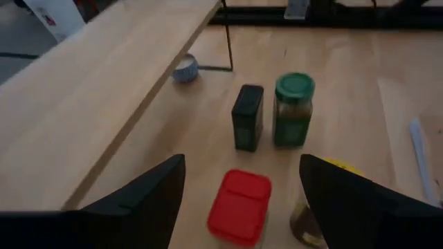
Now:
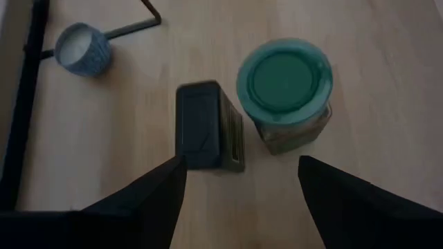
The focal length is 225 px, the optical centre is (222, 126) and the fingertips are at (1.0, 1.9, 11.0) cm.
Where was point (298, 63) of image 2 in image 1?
[303, 79]
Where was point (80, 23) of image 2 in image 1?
[190, 54]
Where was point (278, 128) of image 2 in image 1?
[289, 103]
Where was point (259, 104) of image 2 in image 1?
[284, 88]
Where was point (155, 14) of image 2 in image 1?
[231, 64]
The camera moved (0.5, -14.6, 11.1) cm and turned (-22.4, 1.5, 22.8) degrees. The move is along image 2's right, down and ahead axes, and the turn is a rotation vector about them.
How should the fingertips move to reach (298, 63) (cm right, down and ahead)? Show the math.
In image 1: (303, 79)
Lens distortion: small
With the camera's turn undone = (303, 79) rotated by (22.4, -1.5, -22.8) degrees = (264, -59)
Disparity in y = -59 - 63 = -122 px
Pixels from centre = -59 - 126 = -185 px
Depth = (focal length * move down - pixels from centre * move ahead) / disparity = (225 * (-14.6) - (-185) * 11.1) / (-122) = (-3285 - (-2053.5)) / (-122) = -1231.5 / (-122) = 10.1 cm
Right of the camera = (x - centre x) * depth / focal length = (298 - 222) * 10.1 / 225 = 3.4 cm
Down from the camera = (y - centre y) * depth / focal length = (63 - 126) * 10.1 / 225 = -2.8 cm
Offset = (right, down, depth) - fingertips = (3.4, -2.8, 10.1) - (1.0, 1.9, 11.0) = (2.4, -4.7, -0.9) cm
Is that point where the fingertips would close? no
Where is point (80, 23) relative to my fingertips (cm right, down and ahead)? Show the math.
In image 1: (190, 54)
Lens distortion: small
With the camera's turn undone = (190, 54) rotated by (22.4, -1.5, -22.8) degrees = (125, -36)
Disparity in y = -36 - 23 = -59 px
Pixels from centre = -36 - 126 = -162 px
Depth = (focal length * move down - pixels from centre * move ahead) / disparity = (225 * (-14.6) - (-162) * 11.1) / (-59) = (-3285 - (-1798.2)) / (-59) = -1486.8 / (-59) = 25.2 cm
Right of the camera ≈ -16.2 cm
Down from the camera ≈ -11.6 cm
Offset = (right, down, depth) - fingertips = (-16.2, -11.6, 25.2) - (1.0, 1.9, 11.0) = (-17.2, -13.5, 14.2) cm
Is that point where the fingertips would close? no
